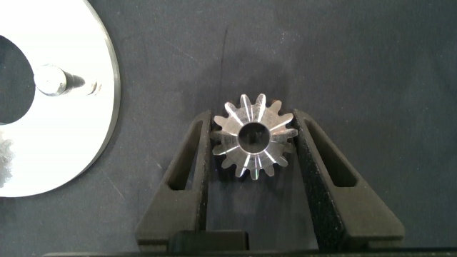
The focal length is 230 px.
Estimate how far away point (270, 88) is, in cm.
13.0
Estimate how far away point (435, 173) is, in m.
0.135
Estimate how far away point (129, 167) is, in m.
0.143
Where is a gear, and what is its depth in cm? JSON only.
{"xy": [254, 134], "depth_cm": 11.9}
